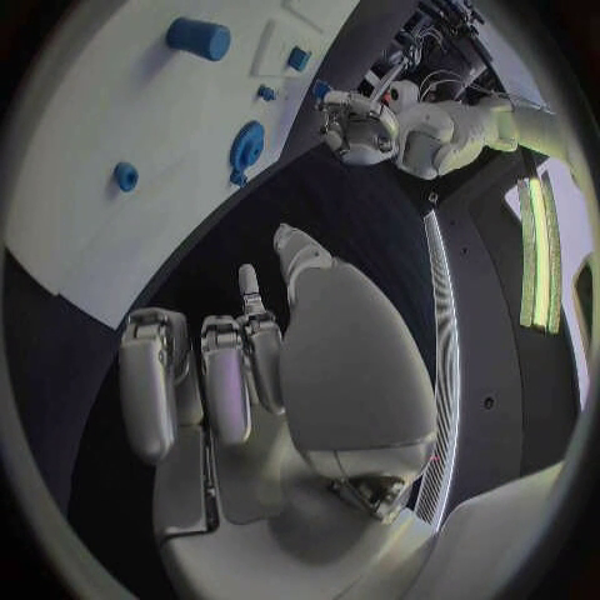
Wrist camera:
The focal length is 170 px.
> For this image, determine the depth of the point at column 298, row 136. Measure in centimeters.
33.6 cm
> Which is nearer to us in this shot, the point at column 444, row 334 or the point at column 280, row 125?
The point at column 280, row 125
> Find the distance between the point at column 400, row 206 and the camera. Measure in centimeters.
153.2 cm
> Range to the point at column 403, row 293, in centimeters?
106.5 cm
